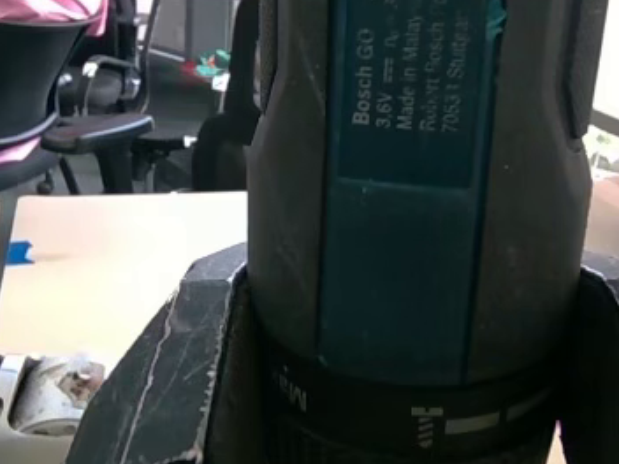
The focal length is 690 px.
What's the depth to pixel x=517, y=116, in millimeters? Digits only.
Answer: 61
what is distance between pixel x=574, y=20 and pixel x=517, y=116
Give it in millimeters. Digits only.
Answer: 10
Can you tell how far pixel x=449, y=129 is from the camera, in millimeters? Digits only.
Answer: 62
